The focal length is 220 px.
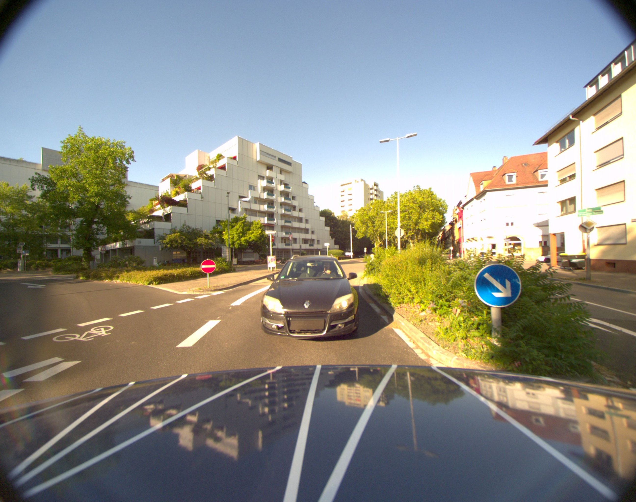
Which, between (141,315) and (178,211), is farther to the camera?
(178,211)

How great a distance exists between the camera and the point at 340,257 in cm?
5757

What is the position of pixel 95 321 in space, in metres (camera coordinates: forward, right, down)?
(5.81, -5.82, 1.78)

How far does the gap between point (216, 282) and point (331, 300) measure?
10.9 meters

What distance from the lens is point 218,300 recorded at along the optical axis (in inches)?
315

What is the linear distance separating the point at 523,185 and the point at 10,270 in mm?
76760

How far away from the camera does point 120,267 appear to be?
662 inches

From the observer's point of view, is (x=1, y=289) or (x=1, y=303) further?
(x=1, y=289)

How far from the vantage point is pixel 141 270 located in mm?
16838

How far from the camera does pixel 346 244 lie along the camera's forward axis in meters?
75.6

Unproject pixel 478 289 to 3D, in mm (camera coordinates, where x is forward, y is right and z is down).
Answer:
(3026, 2159, 489)

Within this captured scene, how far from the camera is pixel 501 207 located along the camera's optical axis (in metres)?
35.8

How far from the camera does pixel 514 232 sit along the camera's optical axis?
116 feet

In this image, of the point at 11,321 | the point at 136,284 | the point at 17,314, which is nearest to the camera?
the point at 11,321

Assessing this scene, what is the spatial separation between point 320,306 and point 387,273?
3.09 m

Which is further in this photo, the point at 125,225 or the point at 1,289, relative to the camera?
the point at 125,225

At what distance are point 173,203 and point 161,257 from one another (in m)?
8.79

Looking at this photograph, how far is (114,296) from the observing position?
9486mm

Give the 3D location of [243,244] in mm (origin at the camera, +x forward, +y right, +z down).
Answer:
(35611, -12071, -1343)

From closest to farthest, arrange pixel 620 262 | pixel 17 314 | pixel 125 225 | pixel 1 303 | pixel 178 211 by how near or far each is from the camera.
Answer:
pixel 17 314 < pixel 1 303 < pixel 620 262 < pixel 125 225 < pixel 178 211

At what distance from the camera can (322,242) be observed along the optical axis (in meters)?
66.8

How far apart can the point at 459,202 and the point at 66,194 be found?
69.1 m

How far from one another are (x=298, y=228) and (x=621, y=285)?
5295cm
